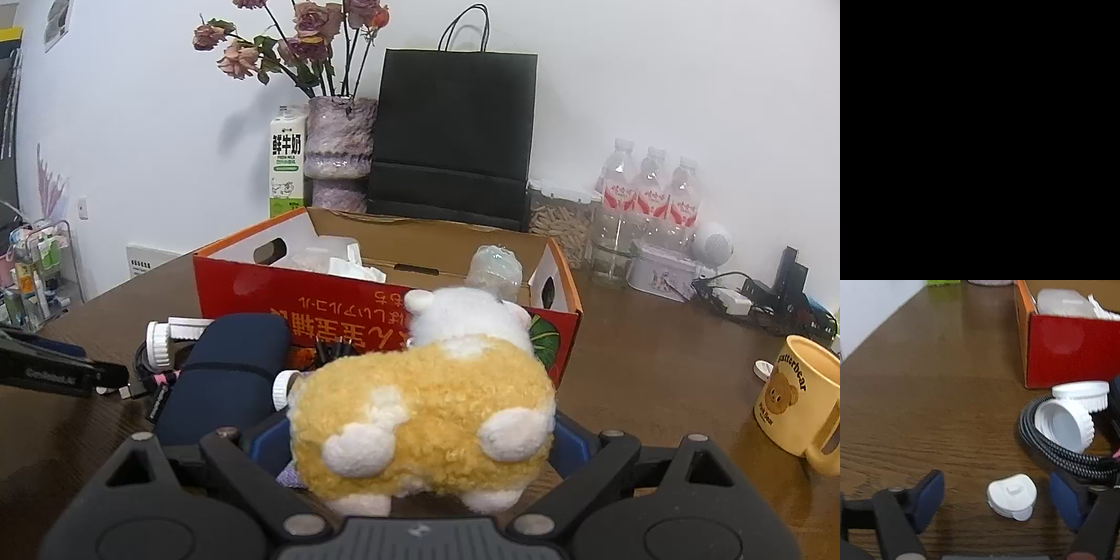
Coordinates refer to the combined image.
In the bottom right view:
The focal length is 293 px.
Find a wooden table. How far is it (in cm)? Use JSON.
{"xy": [890, 392], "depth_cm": 26.3}
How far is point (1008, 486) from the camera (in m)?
0.17
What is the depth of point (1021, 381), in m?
0.28
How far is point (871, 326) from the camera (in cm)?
77.2
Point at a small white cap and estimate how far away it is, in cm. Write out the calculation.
Location: (1012, 496)
Opposite edges: (987, 487), (1036, 501)
Apparent size = √((1036 − 987)² + (501 − 487)²) = 51 px
Actual size ≈ 3.0 cm
Distance from the camera = focal length × actual size / apparent size = 293 × 3.0 / 51 = 17.2 cm
